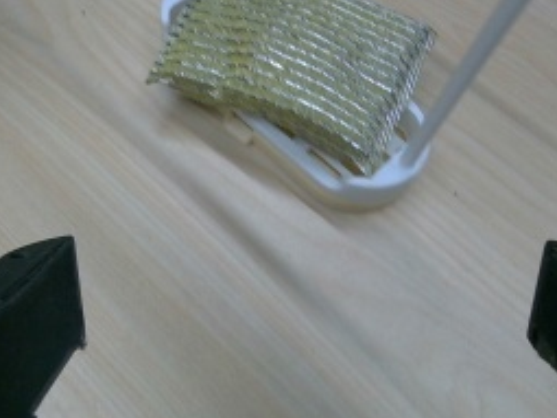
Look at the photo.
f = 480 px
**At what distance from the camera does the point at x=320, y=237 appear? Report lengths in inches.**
9.4 inches.

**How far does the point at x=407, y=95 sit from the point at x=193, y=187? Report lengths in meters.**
0.118 meters.

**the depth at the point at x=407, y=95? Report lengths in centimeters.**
24.5 centimeters.

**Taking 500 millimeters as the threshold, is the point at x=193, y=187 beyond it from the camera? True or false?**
False.

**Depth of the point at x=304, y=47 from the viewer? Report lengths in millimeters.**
234 millimeters.

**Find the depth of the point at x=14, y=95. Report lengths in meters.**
0.258 meters.

